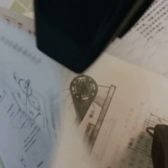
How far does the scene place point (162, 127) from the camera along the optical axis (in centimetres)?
10.5

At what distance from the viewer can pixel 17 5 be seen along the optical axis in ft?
1.186

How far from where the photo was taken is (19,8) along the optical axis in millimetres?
363

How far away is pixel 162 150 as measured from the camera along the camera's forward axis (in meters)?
0.095
